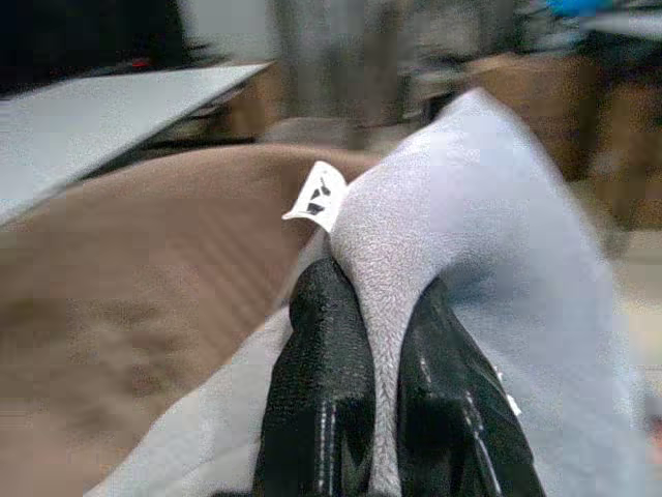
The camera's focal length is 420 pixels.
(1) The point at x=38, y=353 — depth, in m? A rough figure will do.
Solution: 0.36 meters
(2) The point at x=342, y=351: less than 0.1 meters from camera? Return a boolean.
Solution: True
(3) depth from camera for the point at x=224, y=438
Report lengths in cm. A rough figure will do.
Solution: 9 centimeters
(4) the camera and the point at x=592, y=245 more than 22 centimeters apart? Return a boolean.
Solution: False
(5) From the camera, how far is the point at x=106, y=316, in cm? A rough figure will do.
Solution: 42 centimeters
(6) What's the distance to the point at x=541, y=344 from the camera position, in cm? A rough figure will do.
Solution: 11 centimeters
